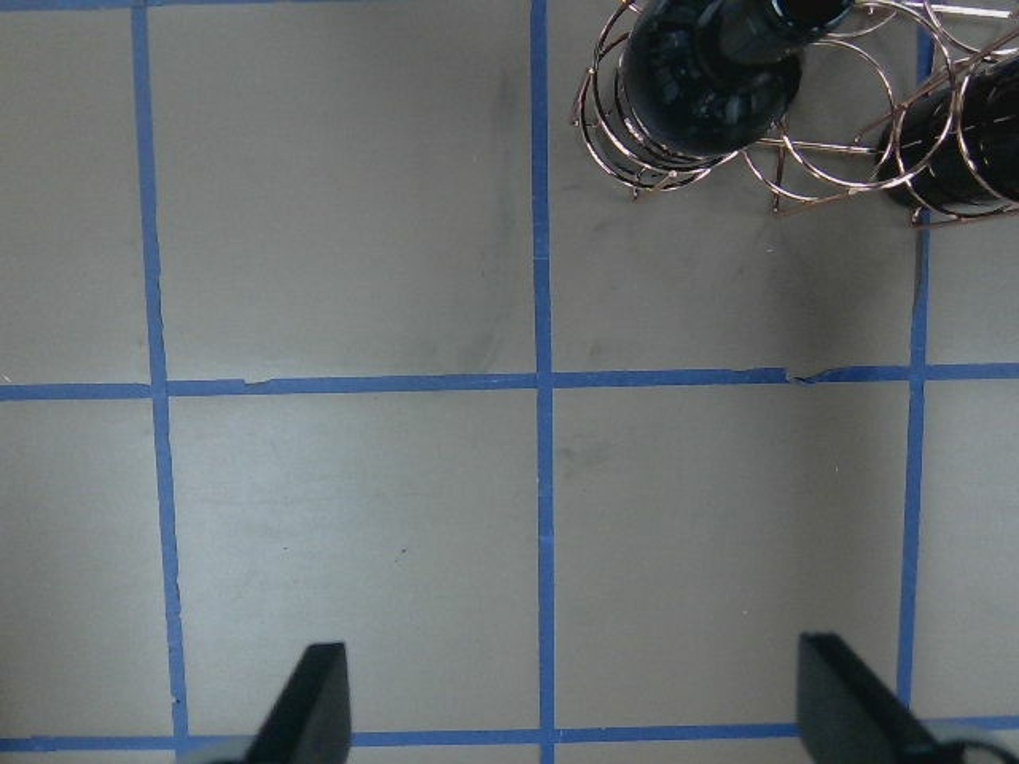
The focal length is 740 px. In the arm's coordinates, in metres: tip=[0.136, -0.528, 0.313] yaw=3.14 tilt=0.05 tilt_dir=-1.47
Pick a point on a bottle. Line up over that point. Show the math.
Bottle: pixel (709, 67)
Where the gripper would land: (536, 452)
Gap right in the picture ~ 0.062 m
Gap up in the picture ~ 0.167 m
Picture right, in the arm's axes = (cos(yaw), sin(yaw)) = (cos(3.14), sin(3.14)) = (-1.000, 0.002)
Picture up, in the arm's axes = (-sin(yaw), cos(yaw)) = (-0.002, -1.000)
Move = gap right * picture right + gap up * picture up = 0.062 * (-1.000, 0.002) + 0.167 * (-0.002, -1.000) = (-0.062, -0.167) m
Target = tip + move = (0.136, -0.528) + (-0.062, -0.167) = (0.074, -0.695) m
Distance to move = sqrt((-0.062)**2 + (-0.167)**2) = 0.178 m
Lined up already (within 0.02 m)? 0.178 >= 0.02, so no
